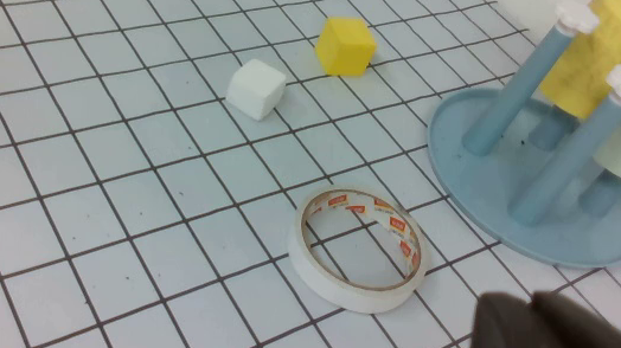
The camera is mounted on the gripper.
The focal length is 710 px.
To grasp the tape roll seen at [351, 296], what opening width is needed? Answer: 8.6 cm
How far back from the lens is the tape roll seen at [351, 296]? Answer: 43.1 cm
